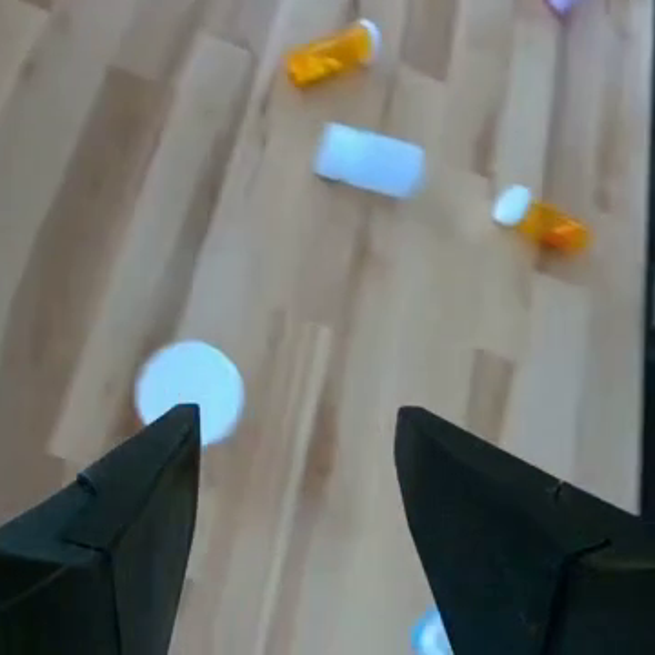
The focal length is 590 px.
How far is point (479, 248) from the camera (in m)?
0.40
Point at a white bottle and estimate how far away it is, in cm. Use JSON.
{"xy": [191, 386], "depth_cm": 25.3}
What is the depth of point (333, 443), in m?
0.33
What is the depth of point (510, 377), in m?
0.38
